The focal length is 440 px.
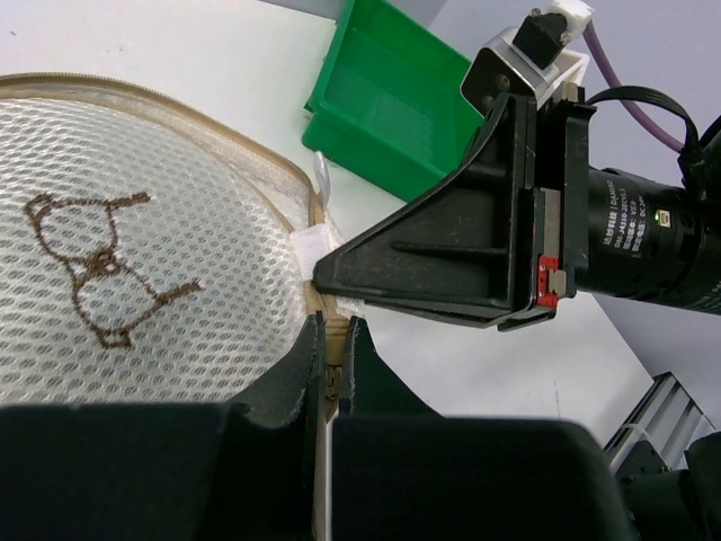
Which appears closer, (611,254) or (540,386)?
(611,254)

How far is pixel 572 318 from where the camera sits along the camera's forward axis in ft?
1.920

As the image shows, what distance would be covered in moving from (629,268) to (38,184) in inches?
9.05

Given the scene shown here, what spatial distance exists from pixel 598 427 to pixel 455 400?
8.31 inches

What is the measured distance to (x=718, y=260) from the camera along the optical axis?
0.185 meters

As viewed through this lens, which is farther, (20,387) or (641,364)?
(641,364)

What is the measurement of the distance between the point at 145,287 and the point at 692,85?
0.691 m

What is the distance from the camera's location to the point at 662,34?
0.569m

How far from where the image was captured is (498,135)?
195 mm

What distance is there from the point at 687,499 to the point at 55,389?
0.479 m

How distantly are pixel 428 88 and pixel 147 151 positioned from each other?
651 mm

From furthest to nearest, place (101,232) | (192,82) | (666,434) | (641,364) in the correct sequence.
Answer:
(641,364)
(666,434)
(192,82)
(101,232)

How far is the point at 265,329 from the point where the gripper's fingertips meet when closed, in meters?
0.029

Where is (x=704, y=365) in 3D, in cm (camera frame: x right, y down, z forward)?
(48.3, 12.9, 60.9)

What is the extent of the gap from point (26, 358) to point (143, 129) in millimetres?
97

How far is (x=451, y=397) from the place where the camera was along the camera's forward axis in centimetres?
39.7

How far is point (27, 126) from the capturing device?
0.513 ft

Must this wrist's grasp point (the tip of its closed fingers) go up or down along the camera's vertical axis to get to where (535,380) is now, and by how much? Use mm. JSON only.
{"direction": "down", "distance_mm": 97}

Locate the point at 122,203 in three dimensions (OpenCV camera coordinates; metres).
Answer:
(-0.083, -0.025, 0.154)

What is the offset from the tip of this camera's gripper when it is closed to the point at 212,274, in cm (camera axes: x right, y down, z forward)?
(-4.6, -1.7, 0.7)

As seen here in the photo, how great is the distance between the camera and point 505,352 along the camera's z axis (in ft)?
1.548

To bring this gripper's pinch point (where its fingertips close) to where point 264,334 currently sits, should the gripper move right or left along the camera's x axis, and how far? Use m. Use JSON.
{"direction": "left", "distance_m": 0.028}

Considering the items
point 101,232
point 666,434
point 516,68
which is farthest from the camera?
point 666,434

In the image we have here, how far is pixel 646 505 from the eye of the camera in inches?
15.83

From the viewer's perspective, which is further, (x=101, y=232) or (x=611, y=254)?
(x=611, y=254)

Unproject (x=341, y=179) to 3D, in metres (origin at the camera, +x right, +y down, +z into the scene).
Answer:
(-0.019, -0.102, 0.483)

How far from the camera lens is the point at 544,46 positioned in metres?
0.216
